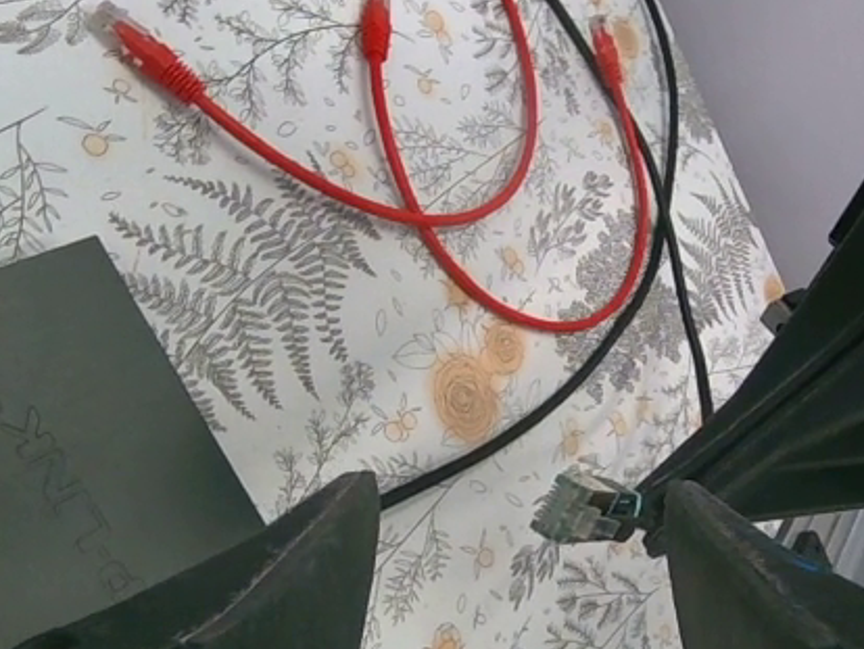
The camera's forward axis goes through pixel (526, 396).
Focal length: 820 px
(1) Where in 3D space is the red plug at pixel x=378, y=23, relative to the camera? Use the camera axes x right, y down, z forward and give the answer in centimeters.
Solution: (-7.1, -17.8, 39.1)
